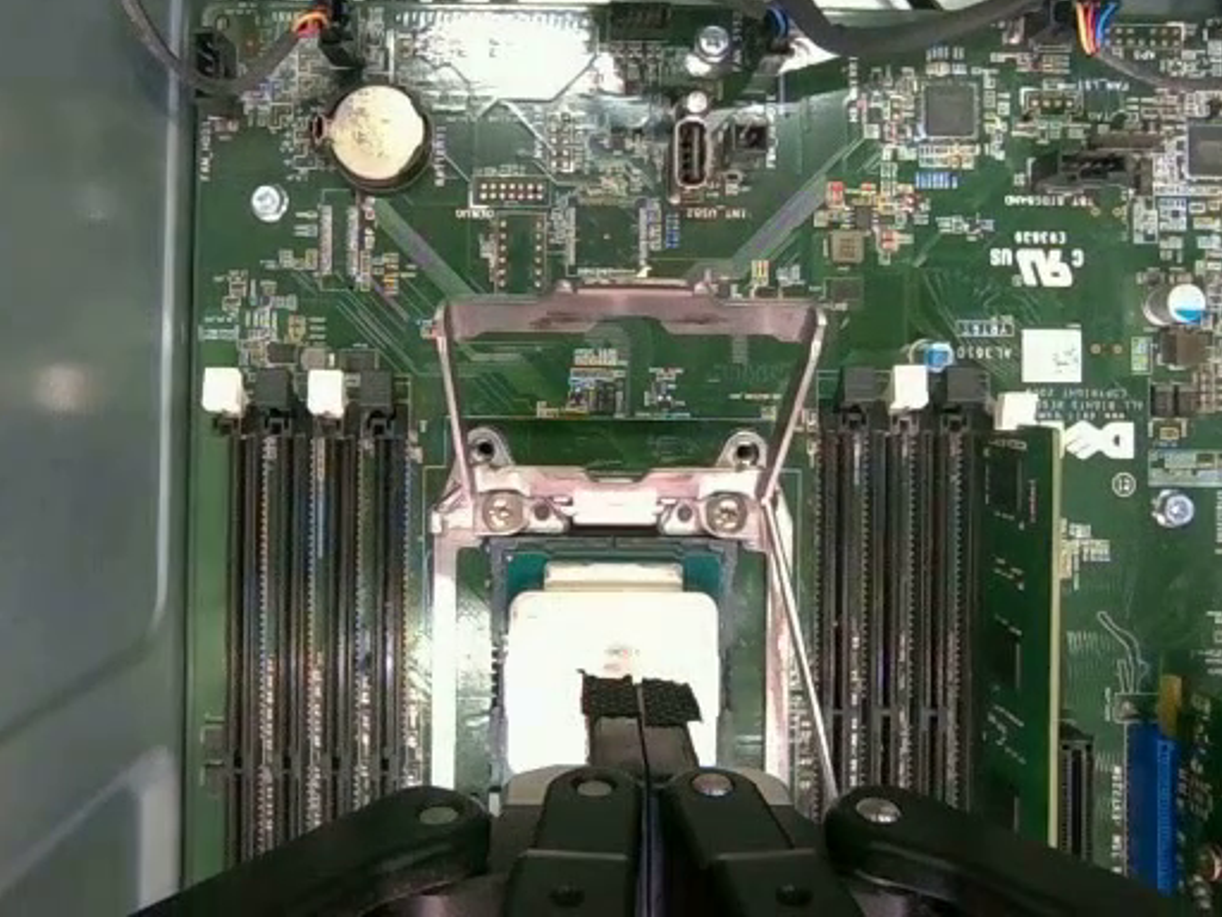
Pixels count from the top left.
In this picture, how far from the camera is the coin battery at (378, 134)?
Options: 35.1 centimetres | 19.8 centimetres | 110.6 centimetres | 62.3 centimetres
19.8 centimetres
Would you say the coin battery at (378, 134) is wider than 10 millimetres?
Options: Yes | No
Yes
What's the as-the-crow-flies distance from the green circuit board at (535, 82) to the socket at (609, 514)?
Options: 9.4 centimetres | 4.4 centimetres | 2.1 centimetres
9.4 centimetres
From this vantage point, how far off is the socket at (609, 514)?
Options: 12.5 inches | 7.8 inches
7.8 inches
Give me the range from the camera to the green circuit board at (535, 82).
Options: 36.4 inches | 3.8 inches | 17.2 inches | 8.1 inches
8.1 inches
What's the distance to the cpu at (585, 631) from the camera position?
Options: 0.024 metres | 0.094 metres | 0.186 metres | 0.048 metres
0.186 metres
